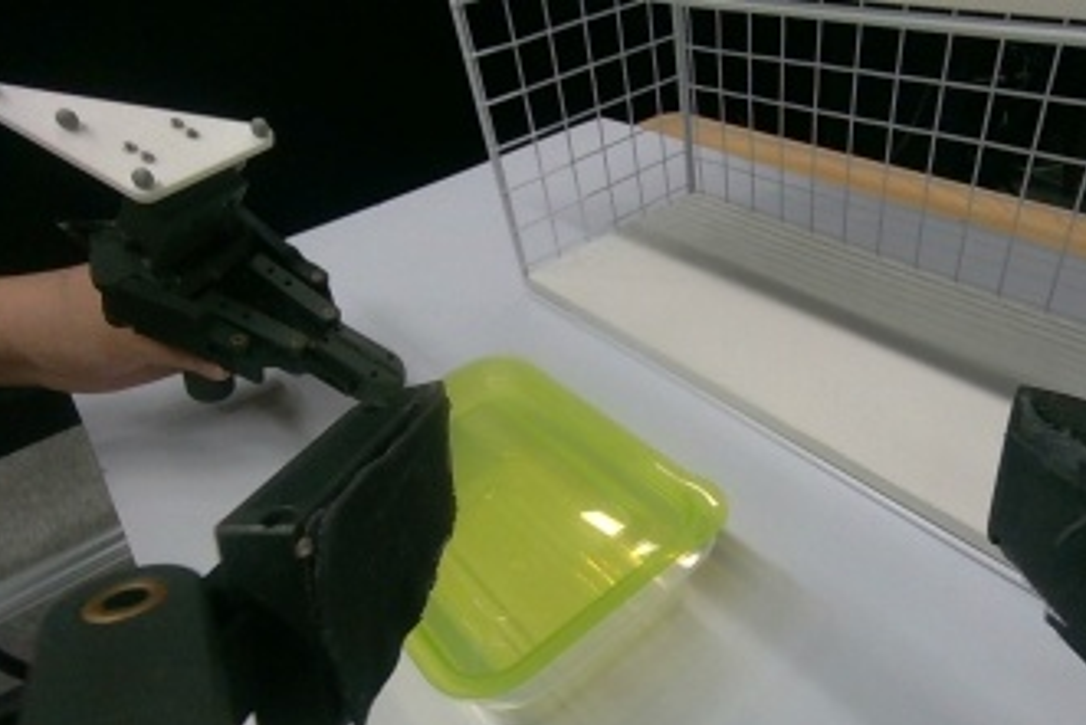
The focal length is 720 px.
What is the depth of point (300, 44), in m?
1.00
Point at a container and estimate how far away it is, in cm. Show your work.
Position in the image: (556, 526)
Edge pixels: (434, 683), (608, 420)
Apparent size = √((608 − 434)² + (683 − 420)²) = 315 px
Actual size ≈ 12.1 cm
Distance = focal length × actual size / apparent size = 720 × 12.1 / 315 = 27.7 cm
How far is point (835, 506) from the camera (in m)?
0.31
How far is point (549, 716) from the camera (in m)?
0.25
